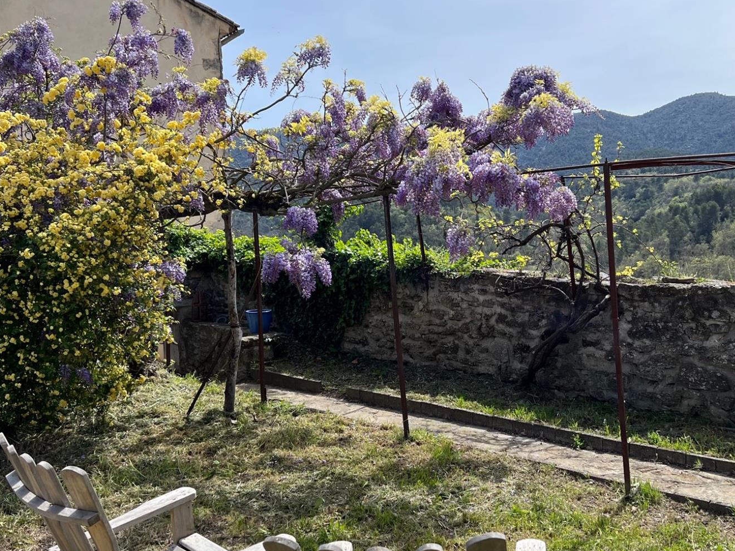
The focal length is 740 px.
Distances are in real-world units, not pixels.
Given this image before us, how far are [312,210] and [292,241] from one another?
1459 mm

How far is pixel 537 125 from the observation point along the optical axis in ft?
20.7

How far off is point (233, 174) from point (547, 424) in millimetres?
3559

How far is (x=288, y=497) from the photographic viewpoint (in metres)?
4.89

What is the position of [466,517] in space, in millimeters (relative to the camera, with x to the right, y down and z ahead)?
(597, 1463, 4382)

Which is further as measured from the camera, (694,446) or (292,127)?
(292,127)

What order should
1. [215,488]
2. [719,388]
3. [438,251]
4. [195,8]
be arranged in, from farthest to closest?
[195,8] > [438,251] > [719,388] > [215,488]

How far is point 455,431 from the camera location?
21.1 ft

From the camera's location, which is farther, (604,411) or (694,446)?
(604,411)

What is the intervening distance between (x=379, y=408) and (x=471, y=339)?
5.05 ft

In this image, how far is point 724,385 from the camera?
21.1 ft

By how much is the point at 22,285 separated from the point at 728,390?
5.91 m

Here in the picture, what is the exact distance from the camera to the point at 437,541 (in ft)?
13.2

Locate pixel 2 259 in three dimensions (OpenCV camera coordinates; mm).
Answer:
(-2726, -112, 5791)

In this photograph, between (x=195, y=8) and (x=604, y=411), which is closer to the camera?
(x=604, y=411)

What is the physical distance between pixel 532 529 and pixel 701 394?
3.27m

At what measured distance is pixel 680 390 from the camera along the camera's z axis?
671 centimetres

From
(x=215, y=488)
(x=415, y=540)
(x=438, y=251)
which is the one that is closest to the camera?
(x=415, y=540)

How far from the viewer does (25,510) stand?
15.8 ft

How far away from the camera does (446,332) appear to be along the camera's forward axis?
8.58 metres

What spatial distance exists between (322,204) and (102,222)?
2.29m

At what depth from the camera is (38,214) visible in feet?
19.5

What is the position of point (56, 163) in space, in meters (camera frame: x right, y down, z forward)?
(-2.50, -0.90, 6.23)
